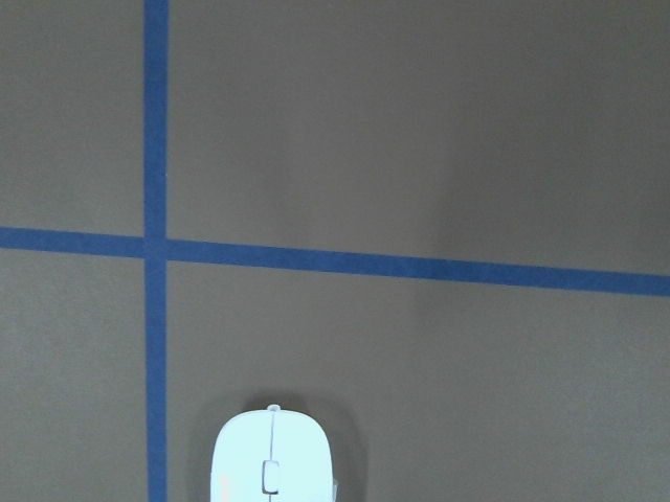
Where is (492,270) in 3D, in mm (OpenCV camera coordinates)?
(71, 8, 220)

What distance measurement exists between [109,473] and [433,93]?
24.3cm

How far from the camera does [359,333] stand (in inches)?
8.92

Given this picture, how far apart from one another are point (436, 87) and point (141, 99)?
12.3 centimetres

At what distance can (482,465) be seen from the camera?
9.65 inches

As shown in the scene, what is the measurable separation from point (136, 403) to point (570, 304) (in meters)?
0.212

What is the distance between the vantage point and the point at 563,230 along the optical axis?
8.46 inches

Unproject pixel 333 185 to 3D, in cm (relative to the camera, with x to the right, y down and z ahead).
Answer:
(-0.1, -2.9, 21.1)

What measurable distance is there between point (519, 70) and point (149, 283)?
7.29 inches

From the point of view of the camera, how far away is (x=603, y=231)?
0.705ft

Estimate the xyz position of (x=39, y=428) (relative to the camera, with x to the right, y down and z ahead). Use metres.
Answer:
(-0.149, 0.089, 0.244)

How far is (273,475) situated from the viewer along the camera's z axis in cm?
22.4

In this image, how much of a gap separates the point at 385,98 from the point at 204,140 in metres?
0.078

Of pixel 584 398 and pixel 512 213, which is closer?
pixel 512 213

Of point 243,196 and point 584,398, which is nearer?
point 243,196

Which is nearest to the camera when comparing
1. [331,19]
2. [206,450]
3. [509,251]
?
[331,19]

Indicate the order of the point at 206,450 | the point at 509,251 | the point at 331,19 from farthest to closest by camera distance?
the point at 206,450, the point at 509,251, the point at 331,19

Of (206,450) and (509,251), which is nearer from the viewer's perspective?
(509,251)

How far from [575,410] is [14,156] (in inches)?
11.16

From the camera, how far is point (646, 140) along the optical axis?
20.4 cm

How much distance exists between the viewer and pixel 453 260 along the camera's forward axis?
0.718 feet

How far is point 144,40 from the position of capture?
0.650ft

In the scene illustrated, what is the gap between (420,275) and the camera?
22.0 centimetres
